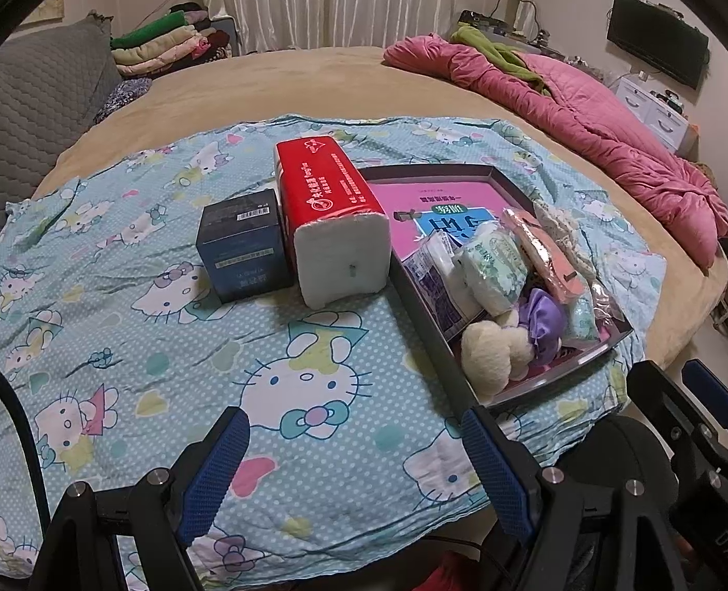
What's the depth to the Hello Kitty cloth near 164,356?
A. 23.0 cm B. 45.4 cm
A
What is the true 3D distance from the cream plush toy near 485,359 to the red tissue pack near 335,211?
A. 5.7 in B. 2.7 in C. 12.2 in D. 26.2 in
A
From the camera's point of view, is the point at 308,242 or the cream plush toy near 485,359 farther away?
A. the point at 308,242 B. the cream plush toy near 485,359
A
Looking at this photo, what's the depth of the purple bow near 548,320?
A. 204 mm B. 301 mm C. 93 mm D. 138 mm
A
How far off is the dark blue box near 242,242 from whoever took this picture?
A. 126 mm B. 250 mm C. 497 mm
B
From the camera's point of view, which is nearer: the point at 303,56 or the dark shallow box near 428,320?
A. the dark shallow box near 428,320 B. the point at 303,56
A
